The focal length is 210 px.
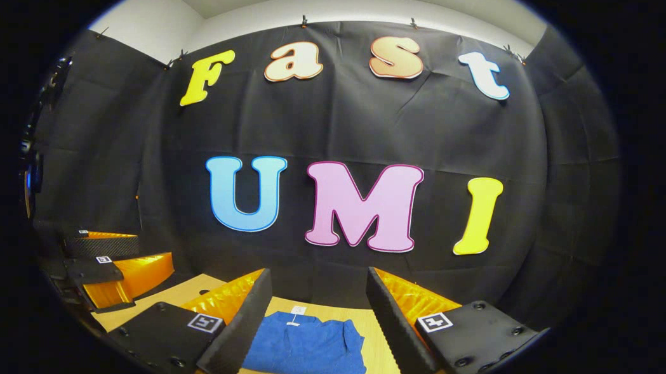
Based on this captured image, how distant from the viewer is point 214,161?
64.3 centimetres

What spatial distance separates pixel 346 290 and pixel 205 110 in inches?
37.78

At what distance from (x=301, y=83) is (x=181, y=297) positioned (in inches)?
40.04

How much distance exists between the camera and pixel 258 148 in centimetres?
63.1

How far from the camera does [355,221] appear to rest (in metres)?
0.60

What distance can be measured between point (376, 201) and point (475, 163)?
36.1 centimetres

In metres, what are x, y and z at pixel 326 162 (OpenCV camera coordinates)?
(-0.020, -0.083, 0.600)

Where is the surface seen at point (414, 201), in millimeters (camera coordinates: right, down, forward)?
(243, 48, 562)

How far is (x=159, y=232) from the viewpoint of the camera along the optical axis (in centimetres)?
60.9

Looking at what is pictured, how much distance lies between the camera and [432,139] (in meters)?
0.55

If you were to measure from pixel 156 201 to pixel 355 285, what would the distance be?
34.64 inches

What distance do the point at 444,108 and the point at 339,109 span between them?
34.2 cm

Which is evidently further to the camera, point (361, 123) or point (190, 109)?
point (190, 109)

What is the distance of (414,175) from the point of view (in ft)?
1.83

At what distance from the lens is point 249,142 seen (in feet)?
2.08

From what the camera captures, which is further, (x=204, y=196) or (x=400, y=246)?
(x=204, y=196)

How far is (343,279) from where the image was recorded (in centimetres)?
62.1

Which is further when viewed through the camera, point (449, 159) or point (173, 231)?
point (173, 231)

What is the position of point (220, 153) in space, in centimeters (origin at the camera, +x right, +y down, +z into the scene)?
(-40.9, -14.0, 64.9)

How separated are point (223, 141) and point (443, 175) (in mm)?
759

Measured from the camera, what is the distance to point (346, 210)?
59.8 centimetres
